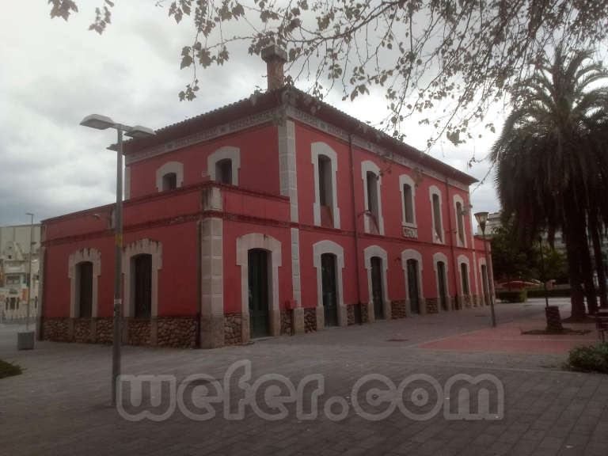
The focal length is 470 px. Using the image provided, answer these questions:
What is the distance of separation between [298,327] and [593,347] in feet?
28.9

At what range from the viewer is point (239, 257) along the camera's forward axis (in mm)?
13117

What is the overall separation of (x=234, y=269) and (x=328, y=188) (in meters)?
6.01

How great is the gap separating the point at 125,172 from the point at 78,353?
9925 millimetres

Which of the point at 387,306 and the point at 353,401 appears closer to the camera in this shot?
the point at 353,401

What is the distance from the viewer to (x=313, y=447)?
14.1 feet

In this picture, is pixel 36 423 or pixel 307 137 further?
pixel 307 137

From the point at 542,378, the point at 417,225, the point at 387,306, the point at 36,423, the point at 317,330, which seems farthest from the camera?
the point at 417,225

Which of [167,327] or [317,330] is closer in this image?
[167,327]

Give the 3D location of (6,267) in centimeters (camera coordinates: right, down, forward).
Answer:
(-3435, 462, 5472)

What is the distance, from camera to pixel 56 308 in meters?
17.0

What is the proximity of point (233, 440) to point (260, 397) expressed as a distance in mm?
1658

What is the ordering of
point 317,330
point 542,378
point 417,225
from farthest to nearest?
point 417,225 > point 317,330 > point 542,378

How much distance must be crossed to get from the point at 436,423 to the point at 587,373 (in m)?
3.50

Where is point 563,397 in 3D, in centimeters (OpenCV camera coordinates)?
(311, 202, 567)

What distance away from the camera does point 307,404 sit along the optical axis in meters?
5.84

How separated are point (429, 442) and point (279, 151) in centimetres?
1229

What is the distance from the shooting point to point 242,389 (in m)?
6.72

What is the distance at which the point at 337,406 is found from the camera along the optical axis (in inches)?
223

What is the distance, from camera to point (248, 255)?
541 inches

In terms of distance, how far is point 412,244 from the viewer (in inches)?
878

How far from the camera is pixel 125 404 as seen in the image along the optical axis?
6.14 m

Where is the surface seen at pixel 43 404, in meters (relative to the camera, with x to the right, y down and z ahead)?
(-3.49, 2.37, 6.35)
